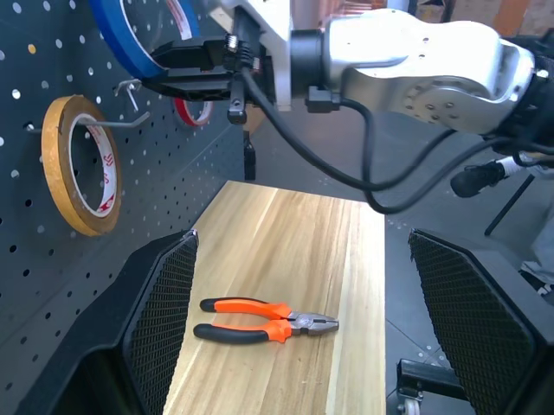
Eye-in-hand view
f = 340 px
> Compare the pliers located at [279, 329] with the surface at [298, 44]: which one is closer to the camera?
Pretty sure it's the surface at [298, 44].
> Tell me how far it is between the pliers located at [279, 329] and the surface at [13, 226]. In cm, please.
Estimated: 24.8 centimetres.
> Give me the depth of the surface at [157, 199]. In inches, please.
It's 16.2 inches away.
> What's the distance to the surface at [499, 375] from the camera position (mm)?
The surface at [499, 375] sits about 65 millimetres away.
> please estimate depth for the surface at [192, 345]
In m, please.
Somewhere near 0.354 metres.
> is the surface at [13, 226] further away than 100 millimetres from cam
yes
